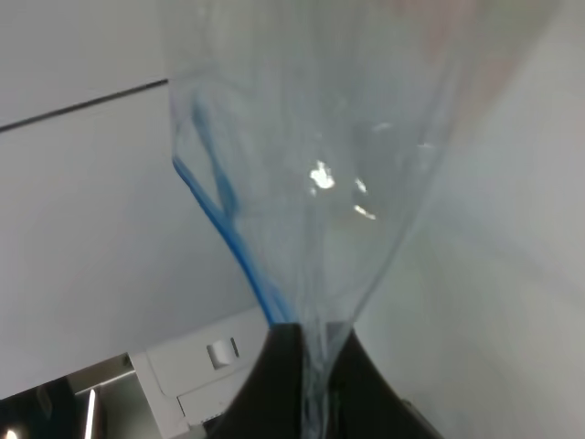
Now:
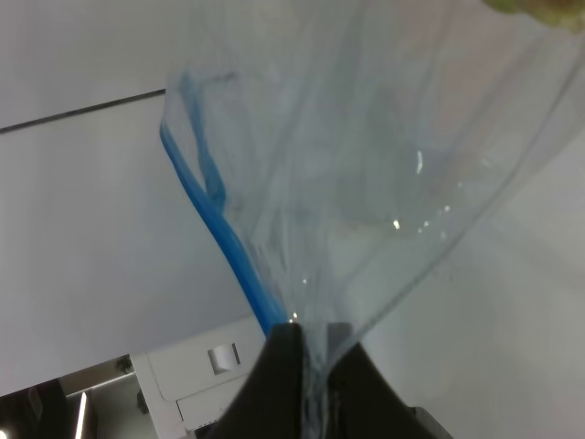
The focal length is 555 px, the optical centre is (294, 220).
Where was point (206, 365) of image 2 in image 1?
[205, 360]
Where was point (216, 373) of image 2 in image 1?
[215, 368]
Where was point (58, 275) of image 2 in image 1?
[42, 279]
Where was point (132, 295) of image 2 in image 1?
[118, 297]
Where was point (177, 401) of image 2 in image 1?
[178, 397]
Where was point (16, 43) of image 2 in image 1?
out of view
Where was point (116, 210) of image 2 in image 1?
[98, 212]
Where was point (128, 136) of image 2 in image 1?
[106, 137]
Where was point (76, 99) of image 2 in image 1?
[50, 101]
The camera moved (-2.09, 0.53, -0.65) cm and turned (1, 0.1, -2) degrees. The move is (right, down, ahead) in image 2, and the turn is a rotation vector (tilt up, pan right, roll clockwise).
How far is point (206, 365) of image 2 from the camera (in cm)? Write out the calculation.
In image 1: (205, 360)
Lens distortion: small
With the camera's turn undone = (205, 360) rotated by (-1, -0.1, 2) degrees = (199, 367)
Disparity in x = 199 - 206 = -7 px, too small to triangulate
Depth by eye ~ 169.7 cm
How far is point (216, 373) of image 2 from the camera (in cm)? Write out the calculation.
In image 1: (215, 368)
Lens distortion: small
With the camera's turn undone = (215, 368) rotated by (-1, -0.1, 2) degrees = (208, 376)
Disparity in x = 208 - 216 = -8 px, too small to triangulate
Depth by eye ~ 171.9 cm
